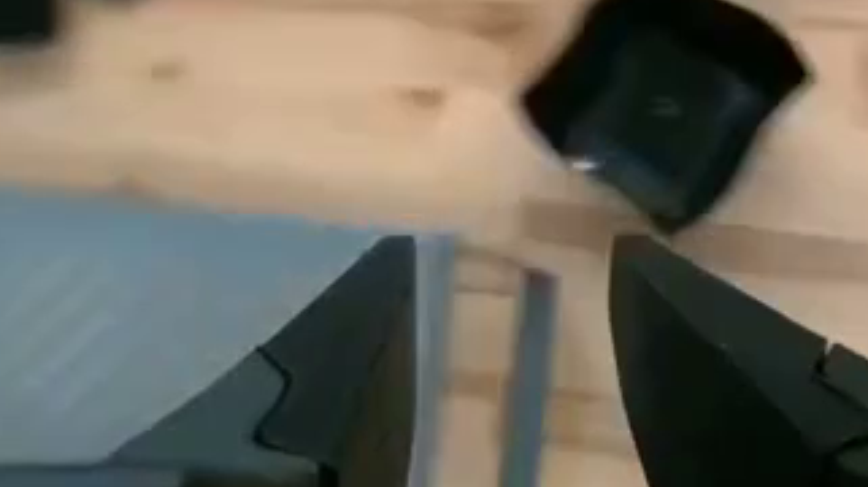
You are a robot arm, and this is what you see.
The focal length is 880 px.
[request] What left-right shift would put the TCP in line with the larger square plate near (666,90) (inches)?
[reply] Right 3.2 inches
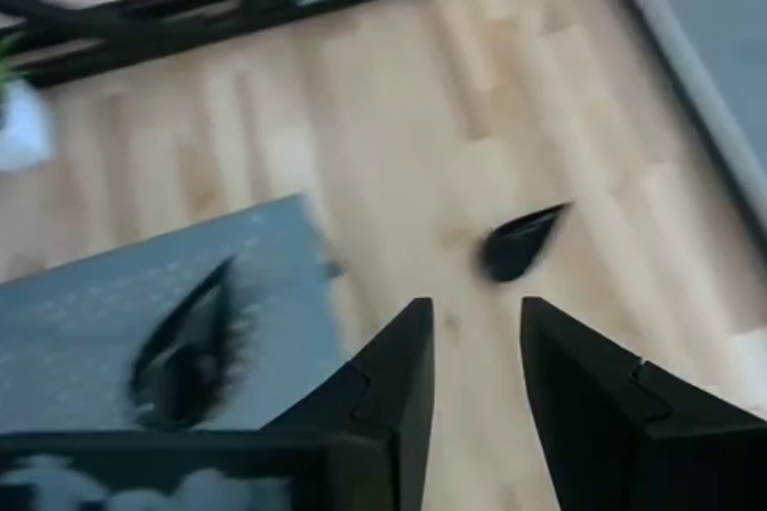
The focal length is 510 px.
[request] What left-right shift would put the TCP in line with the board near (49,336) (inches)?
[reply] Left 9.4 inches
